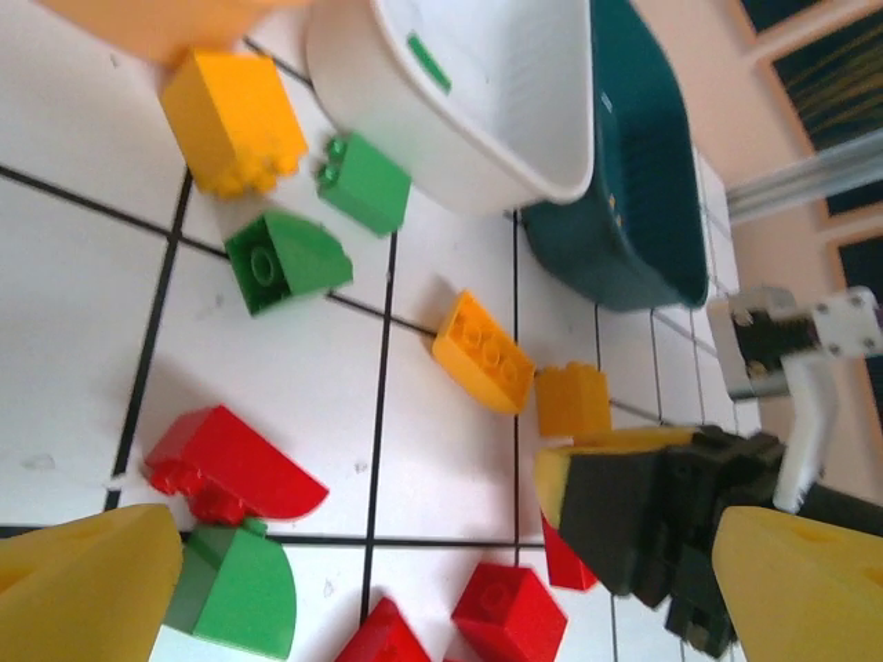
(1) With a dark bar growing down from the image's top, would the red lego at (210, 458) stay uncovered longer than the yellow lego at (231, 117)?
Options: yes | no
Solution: yes
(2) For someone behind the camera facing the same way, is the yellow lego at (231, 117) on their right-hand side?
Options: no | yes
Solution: no
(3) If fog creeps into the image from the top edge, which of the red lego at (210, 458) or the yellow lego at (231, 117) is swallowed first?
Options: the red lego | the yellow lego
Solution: the yellow lego
